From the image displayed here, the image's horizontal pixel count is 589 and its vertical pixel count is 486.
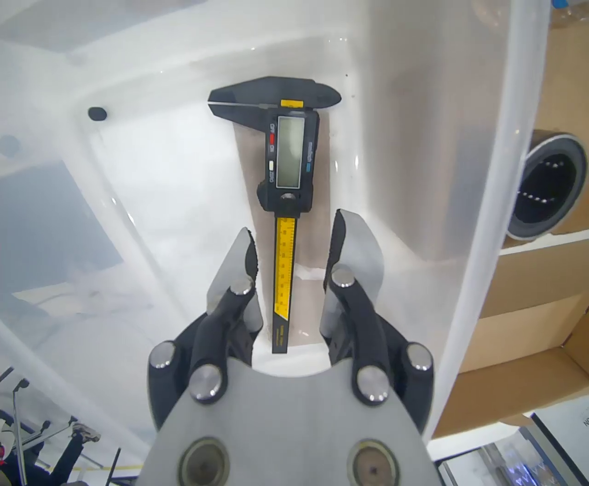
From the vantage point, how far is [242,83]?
11.7cm

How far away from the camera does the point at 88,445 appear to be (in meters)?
1.648

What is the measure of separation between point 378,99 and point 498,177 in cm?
8.8

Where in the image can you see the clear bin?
(499, 137)

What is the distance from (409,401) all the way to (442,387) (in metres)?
0.078

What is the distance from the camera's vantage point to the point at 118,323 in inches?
8.00

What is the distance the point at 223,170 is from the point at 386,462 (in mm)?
151

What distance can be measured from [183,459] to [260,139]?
0.143 m

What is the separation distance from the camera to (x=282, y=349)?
0.204 meters

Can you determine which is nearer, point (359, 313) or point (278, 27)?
point (359, 313)

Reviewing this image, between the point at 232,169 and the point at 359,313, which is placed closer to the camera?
the point at 359,313

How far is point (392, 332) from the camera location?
0.250 feet

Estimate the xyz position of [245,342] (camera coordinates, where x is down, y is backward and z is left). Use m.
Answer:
(0.039, -0.080, 0.018)

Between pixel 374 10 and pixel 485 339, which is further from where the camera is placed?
pixel 485 339

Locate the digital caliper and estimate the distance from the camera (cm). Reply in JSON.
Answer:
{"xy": [286, 152], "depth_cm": 12.3}

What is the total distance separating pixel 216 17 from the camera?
0.107 metres

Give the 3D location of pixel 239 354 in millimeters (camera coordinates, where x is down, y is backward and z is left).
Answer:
(40, -73, 19)

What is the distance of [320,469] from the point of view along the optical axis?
0.142ft

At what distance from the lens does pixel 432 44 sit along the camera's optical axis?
70 millimetres
